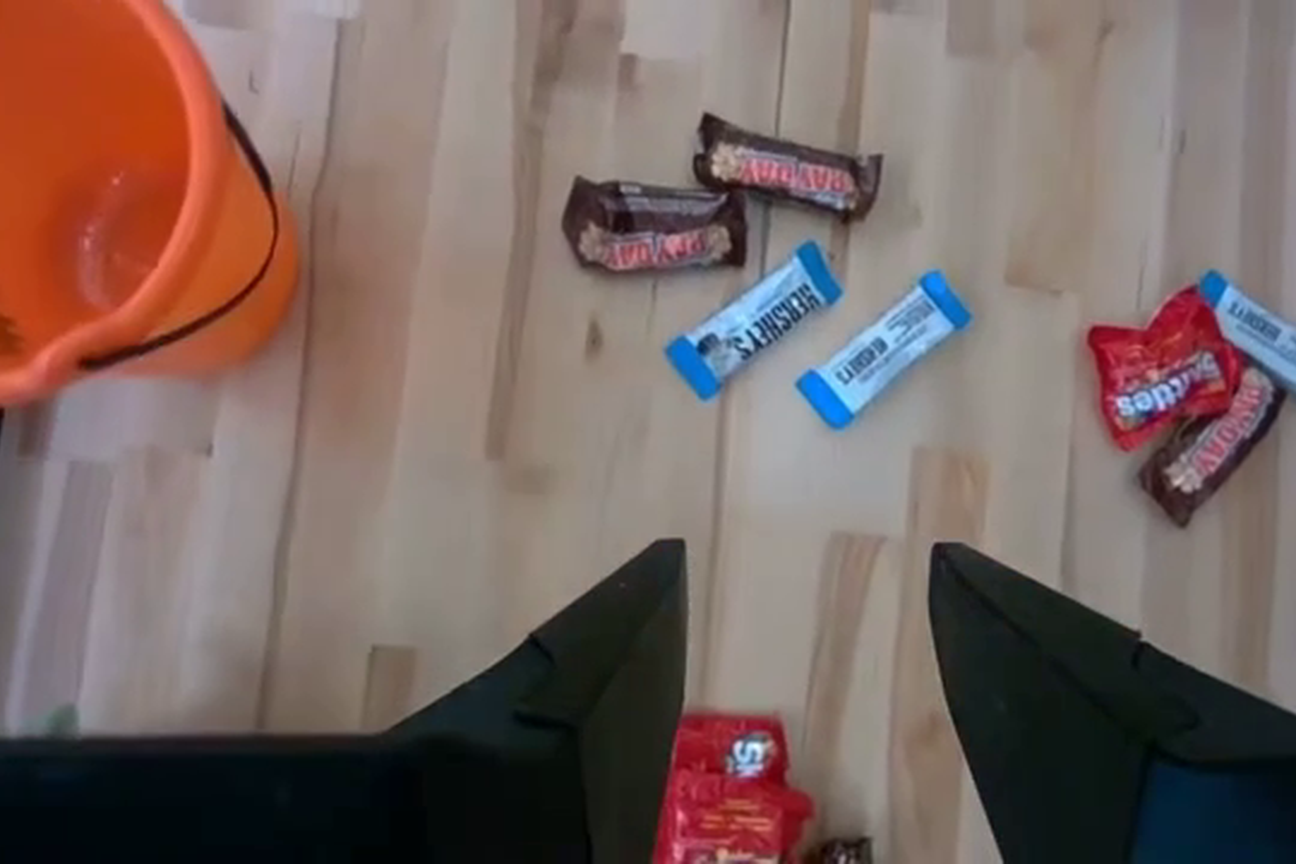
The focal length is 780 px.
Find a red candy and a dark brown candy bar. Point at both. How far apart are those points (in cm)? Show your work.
Red candy: at (1170, 363), depth ≈ 40.5 cm
Dark brown candy bar: at (1191, 466), depth ≈ 40.7 cm
Offset in the image plane ≈ 5.6 cm
Depth offset = 40.7 - 40.5 = 0.2 cm
Distance = √(offset in the image plane² + depth offset²) = √(5.6² + 0.2²) = 5.6 cm
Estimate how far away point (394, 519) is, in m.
0.39
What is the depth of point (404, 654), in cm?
38.4
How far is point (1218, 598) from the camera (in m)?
0.42
